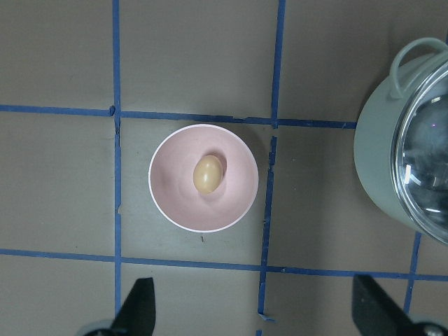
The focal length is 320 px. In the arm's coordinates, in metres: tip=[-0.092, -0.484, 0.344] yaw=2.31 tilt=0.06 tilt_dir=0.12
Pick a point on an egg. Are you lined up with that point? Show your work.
Egg: at (208, 174)
Going straight down, the gripper lands at: (242, 173)
Error right in the picture ≈ -0.050 m
Error up in the picture ≈ 0.001 m
Picture right, in the arm's axes = (cos(yaw), sin(yaw)) = (cos(2.31), sin(2.31)) = (-0.674, 0.739)
Picture up, in the arm's axes = (-sin(yaw), cos(yaw)) = (-0.739, -0.674)
Move = error right * picture right + error up * picture up = -0.050 * (-0.674, 0.739) + 0.001 * (-0.739, -0.674) = (0.033, -0.038) m
Target = tip + move = (-0.092, -0.484) + (0.033, -0.038) = (-0.059, -0.522) m
Distance to move = sqrt(0.033^2 + (-0.038)^2) = 0.050 m
Lined up (within 0.02 m)? 0.050 >= 0.02, so no
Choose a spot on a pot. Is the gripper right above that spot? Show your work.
Pot: at (378, 161)
Going straight down, the gripper lands at: (242, 173)
Error right in the picture ≈ 0.165 m
Error up in the picture ≈ 0.027 m
Picture right, in the arm's axes = (cos(yaw), sin(yaw)) = (cos(2.31), sin(2.31)) = (-0.674, 0.739)
Picture up, in the arm's axes = (-sin(yaw), cos(yaw)) = (-0.739, -0.674)
Move = error right * picture right + error up * picture up = 0.165 * (-0.674, 0.739) + 0.027 * (-0.739, -0.674) = (-0.131, 0.104) m
Target = tip + move = (-0.092, -0.484) + (-0.131, 0.104) = (-0.223, -0.380) m
Distance to move = sqrt((-0.131)^2 + 0.104^2) = 0.167 m
Lined up (within 0.02 m)? 0.167 >= 0.02, so no
